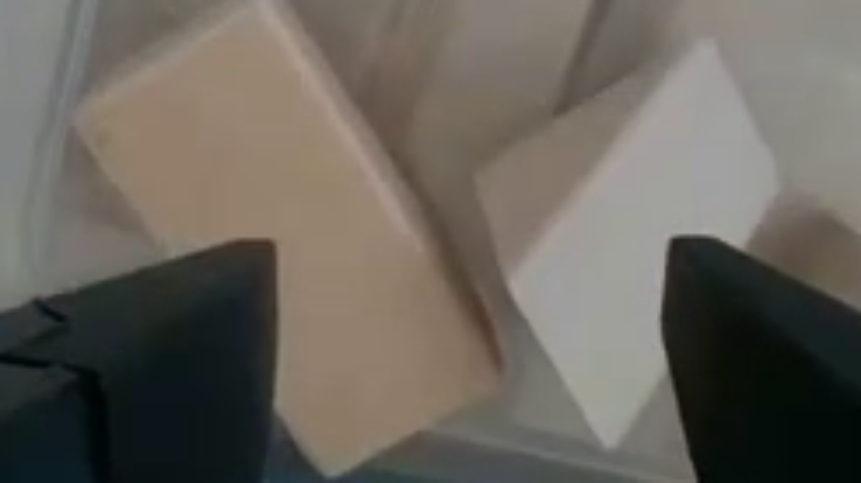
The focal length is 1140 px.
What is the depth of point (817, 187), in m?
0.188
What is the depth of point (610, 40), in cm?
18.0
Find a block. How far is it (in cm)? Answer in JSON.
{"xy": [229, 138], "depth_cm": 15.4}
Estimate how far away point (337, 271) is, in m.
0.158
